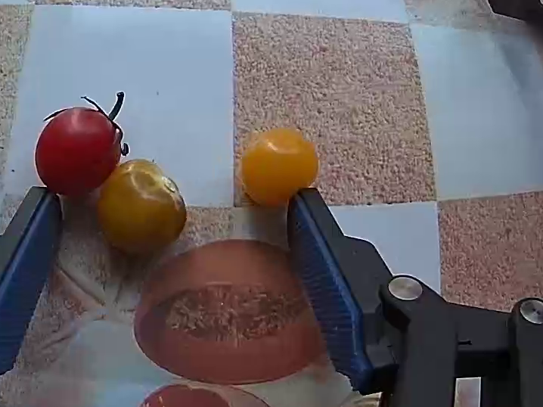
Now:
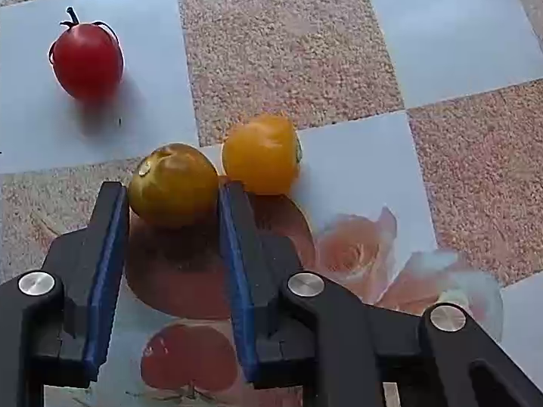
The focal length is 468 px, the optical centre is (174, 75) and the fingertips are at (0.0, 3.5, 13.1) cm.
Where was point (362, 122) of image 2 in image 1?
[395, 207]
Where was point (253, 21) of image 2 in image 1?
[307, 82]
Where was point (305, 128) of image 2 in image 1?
[341, 204]
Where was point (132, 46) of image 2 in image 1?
[178, 84]
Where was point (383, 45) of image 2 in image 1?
[427, 131]
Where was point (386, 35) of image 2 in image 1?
[430, 122]
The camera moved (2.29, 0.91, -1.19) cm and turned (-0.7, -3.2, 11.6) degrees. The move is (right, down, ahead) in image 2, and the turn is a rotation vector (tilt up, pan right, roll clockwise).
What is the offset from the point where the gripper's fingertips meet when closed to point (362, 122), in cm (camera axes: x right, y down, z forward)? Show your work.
Same point in image 1: (395, 207)
Lens distortion: too large to triangulate
Estimated depth ≈ 13.4 cm
Right of the camera ≈ 5.7 cm
Down from the camera ≈ 1.4 cm
Offset = (right, down, depth) − fingertips = (5.7, 1.4, 13.4) − (0.0, 3.5, 13.1) = (5.7, -2.1, 0.3) cm
Between the fingers? no
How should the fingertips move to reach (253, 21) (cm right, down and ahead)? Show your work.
Same point in image 1: (307, 82)
Lens distortion: small
Corrected for the turn = (307, 82) rotated by (0.7, 3.2, -11.6) degrees = (334, 46)
Shift in x = 334 − 253 = 81 px
Pixels from centre = 334 − 174 = 160 px
Depth = (focal length × move right − pixels from centre × move ahead) ÷ shift = (468 × 2.29 − 160 × (-1.19)) ÷ 81 = (1071.72 − (-190.4)) ÷ 81 = 1262.12 ÷ 81 = 15.6 cm
Right of the camera = (x − centre x) × depth ÷ focal length = (253 − 174) × 15.6 ÷ 468 = 2.6 cm
Down from the camera = (y − centre y) × depth ÷ focal length = (21 − 75) × 15.6 ÷ 468 = -1.8 cm
Offset = (right, down, depth) − fingertips = (2.6, -1.8, 15.6) − (0.0, 3.5, 13.1) = (2.6, -5.3, 2.5) cm
Between the fingers? no
